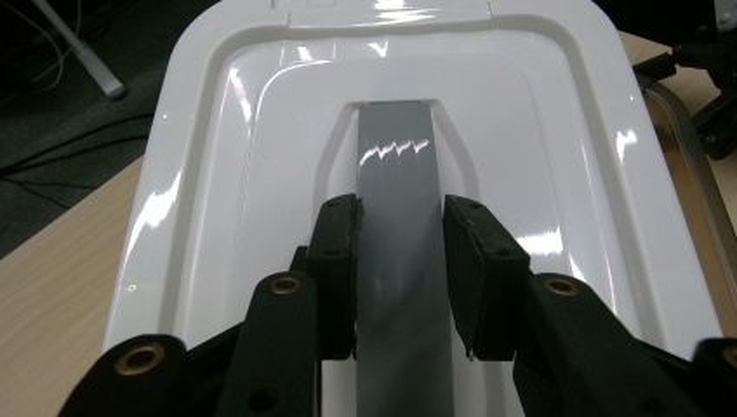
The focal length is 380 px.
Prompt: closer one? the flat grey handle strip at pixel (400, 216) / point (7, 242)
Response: The flat grey handle strip at pixel (400, 216)

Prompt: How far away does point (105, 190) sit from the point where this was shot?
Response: 0.390 m

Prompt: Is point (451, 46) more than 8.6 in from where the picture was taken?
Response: No

